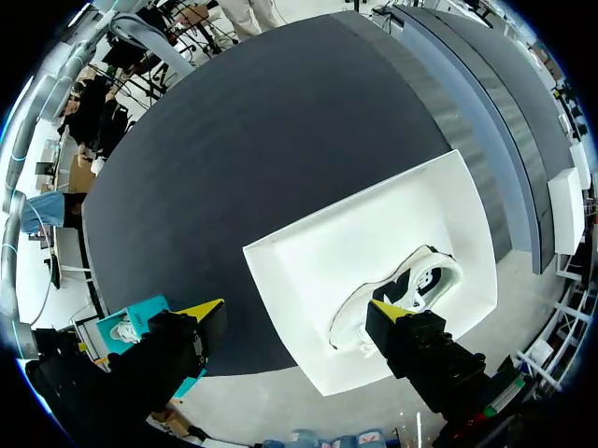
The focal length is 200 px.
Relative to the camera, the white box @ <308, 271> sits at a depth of 40 centimetres.
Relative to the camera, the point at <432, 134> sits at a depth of 35 centimetres.
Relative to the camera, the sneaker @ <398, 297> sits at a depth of 30 centimetres.
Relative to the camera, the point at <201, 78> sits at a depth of 45 centimetres.
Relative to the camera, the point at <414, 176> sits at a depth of 36 centimetres.
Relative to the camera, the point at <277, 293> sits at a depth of 33 centimetres.
